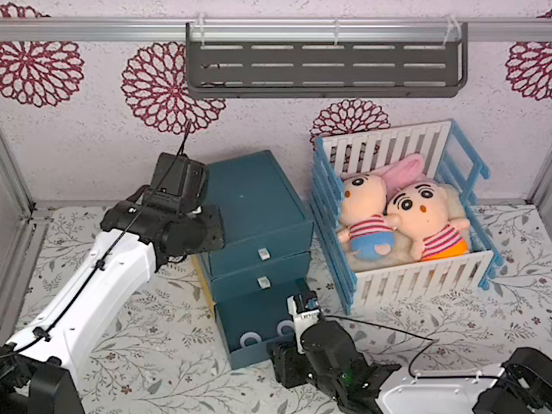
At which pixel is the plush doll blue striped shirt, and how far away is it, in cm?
(373, 240), 105.6 cm
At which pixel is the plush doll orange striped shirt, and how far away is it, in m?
(420, 211), 1.025 m
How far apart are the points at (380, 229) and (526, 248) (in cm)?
36.4
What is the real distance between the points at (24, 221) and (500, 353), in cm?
106.4
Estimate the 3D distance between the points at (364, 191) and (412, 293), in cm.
22.4
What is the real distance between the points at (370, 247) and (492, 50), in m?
0.43
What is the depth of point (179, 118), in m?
1.12
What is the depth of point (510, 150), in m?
1.18
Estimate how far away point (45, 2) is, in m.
0.93
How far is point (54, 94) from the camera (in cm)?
106.5
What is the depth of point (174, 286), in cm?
109.5
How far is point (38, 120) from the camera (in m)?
1.11
